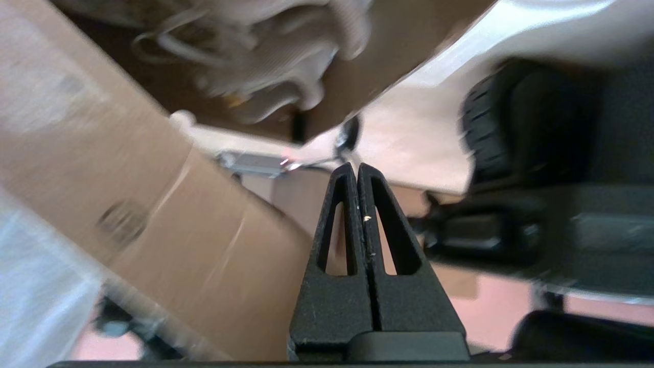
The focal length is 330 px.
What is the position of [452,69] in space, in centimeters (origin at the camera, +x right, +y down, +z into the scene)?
(16.6, -15.5, 43.8)

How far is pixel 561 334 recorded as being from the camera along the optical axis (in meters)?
0.36

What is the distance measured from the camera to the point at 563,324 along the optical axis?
371 mm

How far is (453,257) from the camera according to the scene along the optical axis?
372mm

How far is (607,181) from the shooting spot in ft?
0.88

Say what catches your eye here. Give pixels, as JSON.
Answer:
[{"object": "shoes", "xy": [265, 66]}, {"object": "cardboard box", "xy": [154, 215]}]

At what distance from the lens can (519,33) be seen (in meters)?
0.34

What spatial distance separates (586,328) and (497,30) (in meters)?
0.34

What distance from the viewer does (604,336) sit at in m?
0.33

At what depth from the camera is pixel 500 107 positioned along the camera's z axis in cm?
34.4

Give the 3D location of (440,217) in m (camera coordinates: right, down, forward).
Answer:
(0.136, 0.039, 0.399)

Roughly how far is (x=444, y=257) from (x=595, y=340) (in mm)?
165

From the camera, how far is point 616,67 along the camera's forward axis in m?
0.36
